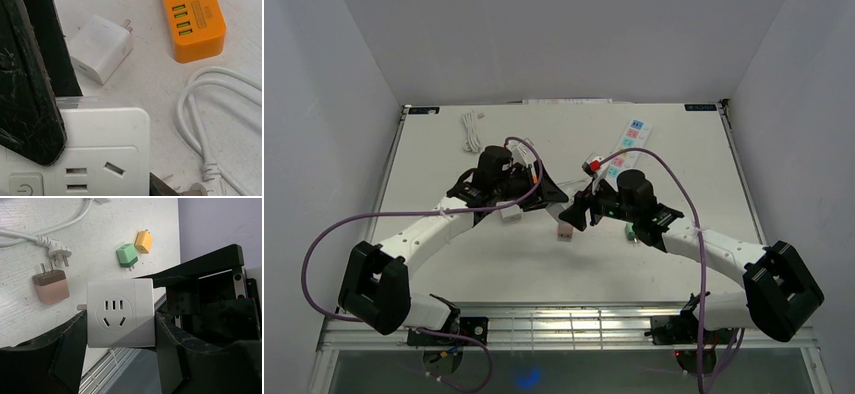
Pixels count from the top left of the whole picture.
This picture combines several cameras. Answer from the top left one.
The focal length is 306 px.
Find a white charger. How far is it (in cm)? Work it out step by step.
Location: (103, 47)
Edge pixels: (79, 31), (119, 63)
Size in the image = √((119 − 79)² + (63 − 31)²) = 51 px
Actual size ≈ 5.6 cm
Distance from the camera = focal length × actual size / size in the image = 306 × 5.6 / 51 = 33.6 cm
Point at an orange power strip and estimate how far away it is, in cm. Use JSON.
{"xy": [187, 5], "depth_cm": 30.3}
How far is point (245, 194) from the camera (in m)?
0.259
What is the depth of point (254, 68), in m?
0.295
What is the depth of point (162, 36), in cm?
33.5
